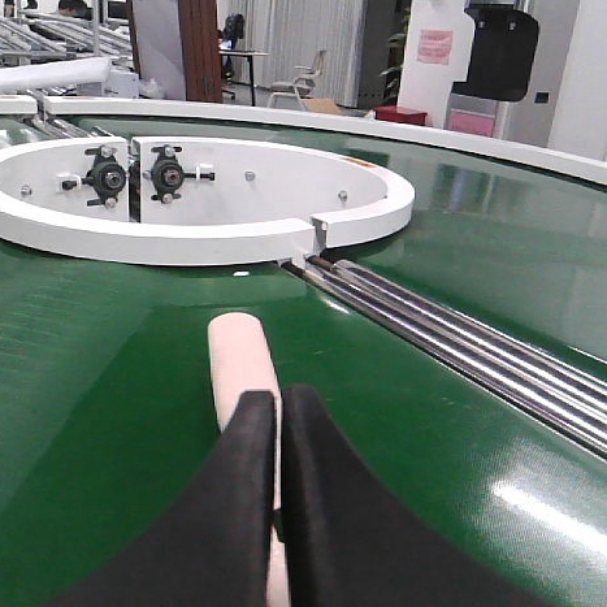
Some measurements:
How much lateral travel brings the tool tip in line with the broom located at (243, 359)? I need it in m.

Left 0.016 metres

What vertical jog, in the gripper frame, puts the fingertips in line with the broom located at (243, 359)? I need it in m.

Down 0.120 metres

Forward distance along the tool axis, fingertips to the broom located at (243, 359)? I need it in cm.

About 24.8 centimetres

